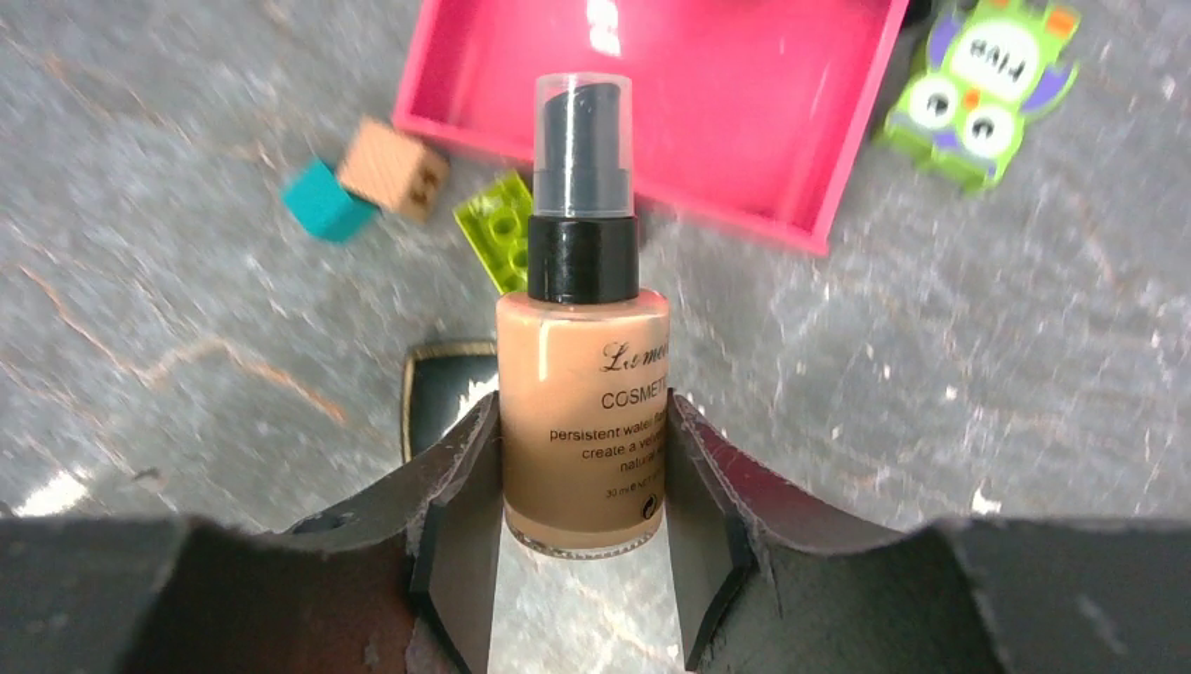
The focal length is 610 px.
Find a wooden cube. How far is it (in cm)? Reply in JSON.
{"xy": [391, 172], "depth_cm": 24.8}
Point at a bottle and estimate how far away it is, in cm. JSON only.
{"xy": [584, 323], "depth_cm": 11.3}
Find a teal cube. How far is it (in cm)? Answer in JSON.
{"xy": [333, 214], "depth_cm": 25.6}
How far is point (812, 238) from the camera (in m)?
0.216
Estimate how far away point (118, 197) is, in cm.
29.8
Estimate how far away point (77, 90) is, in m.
0.302
